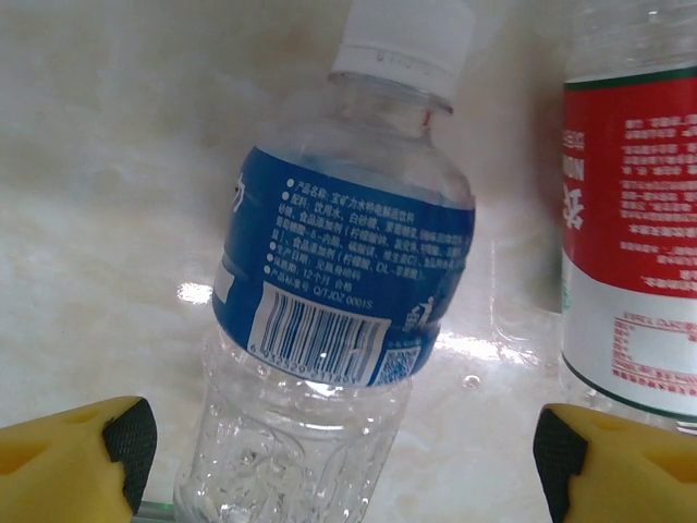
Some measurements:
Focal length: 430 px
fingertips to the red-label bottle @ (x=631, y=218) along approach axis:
3.3 cm
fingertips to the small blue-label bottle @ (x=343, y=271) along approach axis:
1.0 cm
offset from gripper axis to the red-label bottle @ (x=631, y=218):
7.2 cm to the right, then 3.5 cm up
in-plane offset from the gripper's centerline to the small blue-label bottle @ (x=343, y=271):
0.0 cm to the left, then 3.1 cm up
